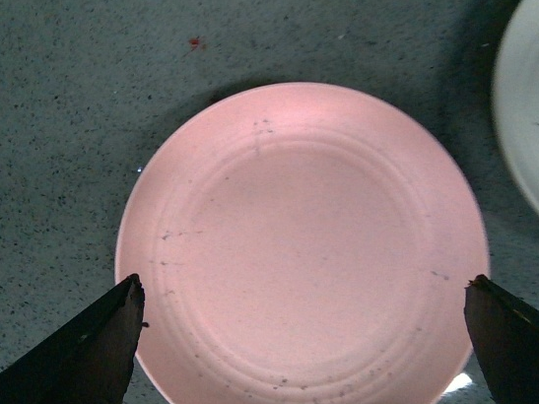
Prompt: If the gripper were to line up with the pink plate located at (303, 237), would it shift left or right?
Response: Right

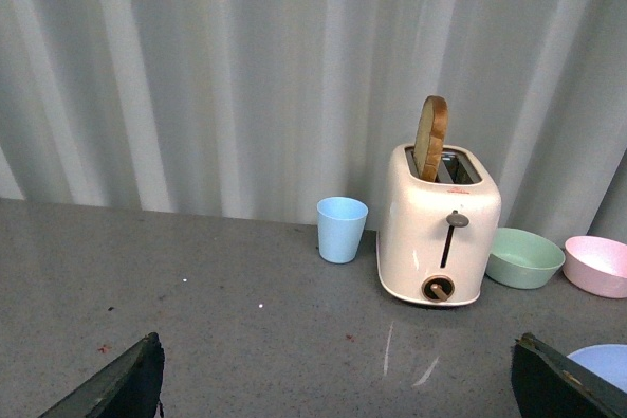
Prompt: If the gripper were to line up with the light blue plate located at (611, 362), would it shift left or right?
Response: Right

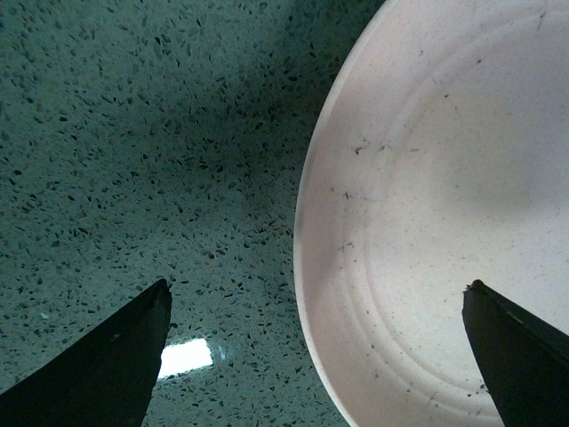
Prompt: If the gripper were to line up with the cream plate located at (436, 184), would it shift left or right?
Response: Right

